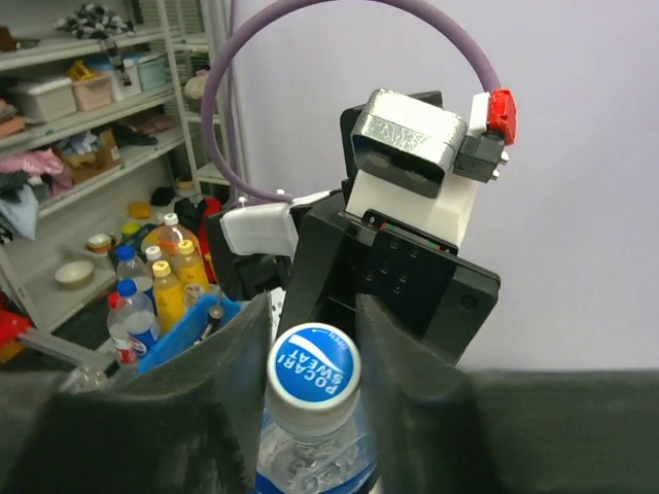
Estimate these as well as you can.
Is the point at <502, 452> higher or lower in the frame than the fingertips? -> lower
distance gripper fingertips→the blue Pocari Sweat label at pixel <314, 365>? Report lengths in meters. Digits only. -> 0.031
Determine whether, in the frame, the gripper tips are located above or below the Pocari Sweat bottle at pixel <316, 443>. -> above
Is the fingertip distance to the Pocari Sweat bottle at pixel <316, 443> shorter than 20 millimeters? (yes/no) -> no
